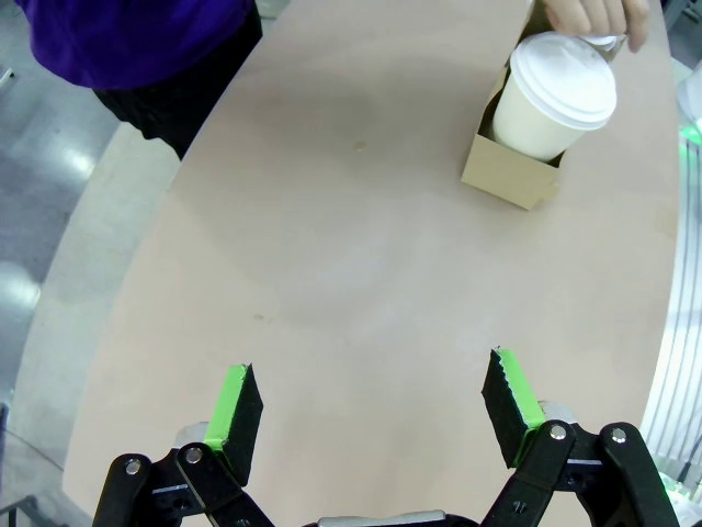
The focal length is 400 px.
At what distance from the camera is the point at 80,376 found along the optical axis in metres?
1.383

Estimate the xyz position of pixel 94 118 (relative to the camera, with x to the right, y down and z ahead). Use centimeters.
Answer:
(-134.2, -79.3, 167.8)

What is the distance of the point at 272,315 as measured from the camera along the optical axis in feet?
1.304

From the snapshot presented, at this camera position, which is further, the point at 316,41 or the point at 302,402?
the point at 316,41

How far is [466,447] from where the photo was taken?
348mm

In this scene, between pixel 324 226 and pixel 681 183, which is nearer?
pixel 324 226

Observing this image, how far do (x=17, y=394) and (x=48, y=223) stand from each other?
0.874 m

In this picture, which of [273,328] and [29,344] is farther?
[29,344]

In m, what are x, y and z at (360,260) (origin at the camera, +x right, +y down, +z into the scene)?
(0.010, -0.009, 0.403)

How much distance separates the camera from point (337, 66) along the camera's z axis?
0.468 metres

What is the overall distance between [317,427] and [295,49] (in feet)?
1.538

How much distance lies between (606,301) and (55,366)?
76.76 inches

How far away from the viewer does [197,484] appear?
8.1cm

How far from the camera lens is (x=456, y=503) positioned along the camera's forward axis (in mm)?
334

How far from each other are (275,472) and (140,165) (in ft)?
5.388

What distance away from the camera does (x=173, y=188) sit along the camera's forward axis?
1.459ft

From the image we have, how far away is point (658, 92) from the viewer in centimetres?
42.6

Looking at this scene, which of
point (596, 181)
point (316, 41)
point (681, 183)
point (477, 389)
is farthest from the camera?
point (681, 183)

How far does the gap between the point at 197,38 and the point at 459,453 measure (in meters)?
0.567

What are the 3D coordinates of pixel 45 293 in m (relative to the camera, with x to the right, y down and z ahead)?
(-1.439, 0.115, 1.484)

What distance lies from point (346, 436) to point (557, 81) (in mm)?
357

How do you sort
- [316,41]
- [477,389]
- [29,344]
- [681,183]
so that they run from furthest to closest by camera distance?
[29,344] > [681,183] > [316,41] > [477,389]

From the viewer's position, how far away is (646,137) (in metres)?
0.410
